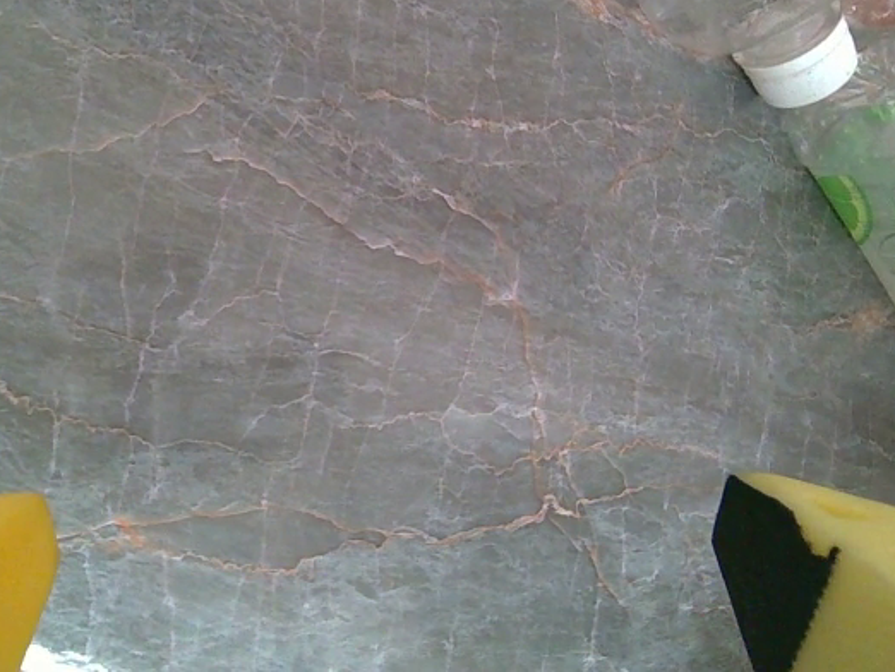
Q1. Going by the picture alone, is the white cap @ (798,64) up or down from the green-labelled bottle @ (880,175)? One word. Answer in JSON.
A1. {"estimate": "up"}

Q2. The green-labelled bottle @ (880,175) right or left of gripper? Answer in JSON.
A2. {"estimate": "right"}

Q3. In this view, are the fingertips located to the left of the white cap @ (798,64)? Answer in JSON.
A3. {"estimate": true}

